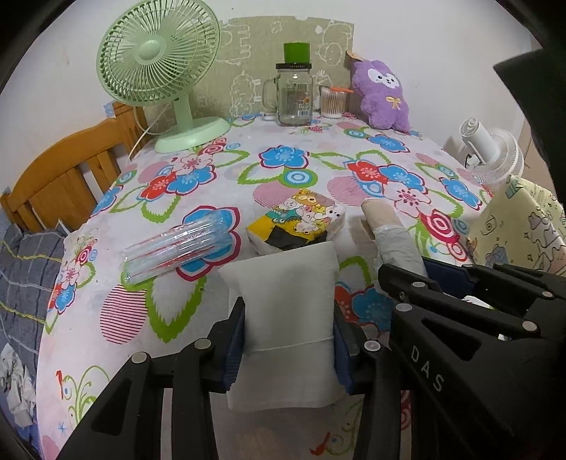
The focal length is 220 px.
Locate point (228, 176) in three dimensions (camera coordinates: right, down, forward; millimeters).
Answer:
(-74, -94, 269)

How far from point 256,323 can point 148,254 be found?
0.410 ft

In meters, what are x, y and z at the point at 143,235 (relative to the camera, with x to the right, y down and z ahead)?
(-0.154, -0.012, 0.201)

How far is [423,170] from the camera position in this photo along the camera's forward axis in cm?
28.7

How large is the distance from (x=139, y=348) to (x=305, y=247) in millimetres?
142

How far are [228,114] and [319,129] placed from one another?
0.258 meters

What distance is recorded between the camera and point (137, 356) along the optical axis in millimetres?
62

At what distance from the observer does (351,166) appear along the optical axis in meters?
0.279

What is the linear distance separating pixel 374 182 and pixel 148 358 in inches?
11.06

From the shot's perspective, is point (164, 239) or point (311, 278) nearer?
point (311, 278)

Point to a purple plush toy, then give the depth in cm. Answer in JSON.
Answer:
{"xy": [384, 96], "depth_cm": 37.2}

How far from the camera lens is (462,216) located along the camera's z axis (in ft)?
0.696

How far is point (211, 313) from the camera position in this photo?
0.146 m

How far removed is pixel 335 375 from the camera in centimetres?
8.6

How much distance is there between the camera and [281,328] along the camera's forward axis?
94mm

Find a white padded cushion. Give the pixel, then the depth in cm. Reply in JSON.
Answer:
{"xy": [283, 301], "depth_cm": 10.0}

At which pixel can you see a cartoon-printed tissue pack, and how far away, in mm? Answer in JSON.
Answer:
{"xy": [301, 221], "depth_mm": 171}

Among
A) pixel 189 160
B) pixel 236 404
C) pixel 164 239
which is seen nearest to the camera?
pixel 236 404

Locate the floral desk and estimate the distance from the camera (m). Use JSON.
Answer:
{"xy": [301, 170], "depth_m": 0.271}

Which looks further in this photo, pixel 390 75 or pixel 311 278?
pixel 390 75

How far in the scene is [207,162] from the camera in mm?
303
